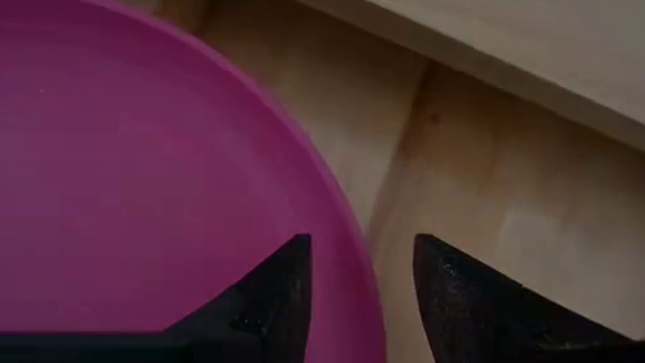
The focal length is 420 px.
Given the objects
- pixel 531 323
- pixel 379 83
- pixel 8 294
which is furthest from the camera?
pixel 379 83

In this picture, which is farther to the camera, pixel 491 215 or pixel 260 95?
pixel 491 215

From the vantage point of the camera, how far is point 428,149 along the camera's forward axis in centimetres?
14.6

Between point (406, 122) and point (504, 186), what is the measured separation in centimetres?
4.2

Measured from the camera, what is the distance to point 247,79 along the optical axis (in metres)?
0.125

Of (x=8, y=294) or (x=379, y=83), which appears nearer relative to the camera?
(x=8, y=294)

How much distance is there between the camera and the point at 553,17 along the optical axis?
0.426ft

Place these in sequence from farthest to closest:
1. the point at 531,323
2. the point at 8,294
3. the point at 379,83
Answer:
the point at 379,83
the point at 8,294
the point at 531,323

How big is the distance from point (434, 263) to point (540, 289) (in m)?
0.080

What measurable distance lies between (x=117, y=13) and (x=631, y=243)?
192 millimetres

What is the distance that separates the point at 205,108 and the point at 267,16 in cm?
4.1

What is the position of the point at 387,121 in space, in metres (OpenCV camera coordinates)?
(0.022, -0.021, 0.145)

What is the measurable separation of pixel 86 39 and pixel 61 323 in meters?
0.082

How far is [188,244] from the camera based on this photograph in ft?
0.411

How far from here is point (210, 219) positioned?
127 millimetres

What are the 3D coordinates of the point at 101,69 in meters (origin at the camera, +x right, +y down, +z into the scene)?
(-0.066, -0.034, 0.127)

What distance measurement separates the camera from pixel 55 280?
4.67 inches

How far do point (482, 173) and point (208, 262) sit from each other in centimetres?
9.8

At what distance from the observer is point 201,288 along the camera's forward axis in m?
0.124

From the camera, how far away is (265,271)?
0.269 ft

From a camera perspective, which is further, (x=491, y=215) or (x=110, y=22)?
(x=491, y=215)

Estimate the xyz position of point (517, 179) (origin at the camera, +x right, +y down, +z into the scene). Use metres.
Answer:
(0.071, -0.001, 0.151)

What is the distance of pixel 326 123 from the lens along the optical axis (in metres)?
0.140
